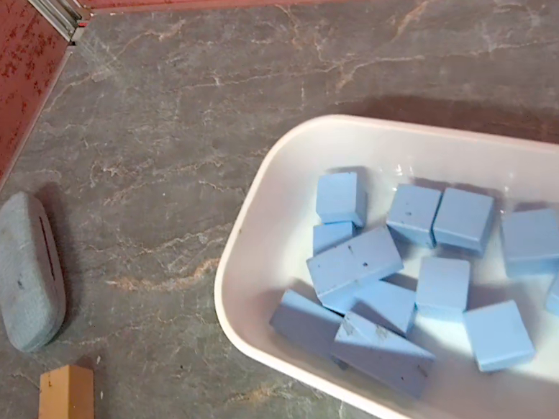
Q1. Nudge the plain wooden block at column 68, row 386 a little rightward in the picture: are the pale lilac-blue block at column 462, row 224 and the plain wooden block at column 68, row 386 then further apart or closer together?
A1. closer together

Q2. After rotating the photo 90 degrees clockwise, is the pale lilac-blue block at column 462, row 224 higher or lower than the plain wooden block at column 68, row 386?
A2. lower

